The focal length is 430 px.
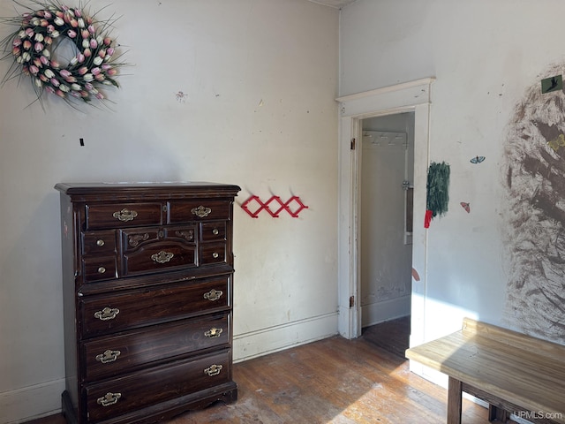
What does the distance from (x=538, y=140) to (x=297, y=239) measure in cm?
186

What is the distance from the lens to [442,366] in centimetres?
218

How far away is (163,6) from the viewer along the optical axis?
9.20 feet

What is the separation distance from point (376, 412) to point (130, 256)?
1718 millimetres

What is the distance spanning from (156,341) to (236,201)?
121 centimetres

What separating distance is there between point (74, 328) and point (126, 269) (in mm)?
380

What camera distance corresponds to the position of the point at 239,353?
129 inches

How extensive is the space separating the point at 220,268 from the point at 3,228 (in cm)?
124

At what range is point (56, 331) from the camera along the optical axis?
2.59 m

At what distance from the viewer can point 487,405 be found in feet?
8.59

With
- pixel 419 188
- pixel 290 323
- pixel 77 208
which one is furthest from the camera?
pixel 290 323

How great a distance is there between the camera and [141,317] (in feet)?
7.61

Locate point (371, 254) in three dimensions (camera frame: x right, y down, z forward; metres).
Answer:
(0.84, 0.41, 4.06)

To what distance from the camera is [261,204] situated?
332cm

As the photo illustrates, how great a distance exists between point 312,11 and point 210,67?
3.54 ft

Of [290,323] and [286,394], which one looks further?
[290,323]

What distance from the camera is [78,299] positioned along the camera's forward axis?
7.03 ft

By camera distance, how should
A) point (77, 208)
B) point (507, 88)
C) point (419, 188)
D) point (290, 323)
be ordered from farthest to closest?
point (290, 323) → point (419, 188) → point (507, 88) → point (77, 208)

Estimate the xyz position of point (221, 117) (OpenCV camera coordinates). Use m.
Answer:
(-0.44, -0.69, 3.10)

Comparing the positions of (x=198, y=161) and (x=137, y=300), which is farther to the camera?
(x=198, y=161)

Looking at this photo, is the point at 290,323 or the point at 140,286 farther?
the point at 290,323

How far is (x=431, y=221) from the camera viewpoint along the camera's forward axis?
2943mm

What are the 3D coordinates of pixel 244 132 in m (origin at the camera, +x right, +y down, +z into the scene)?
(-0.29, -0.59, 3.21)
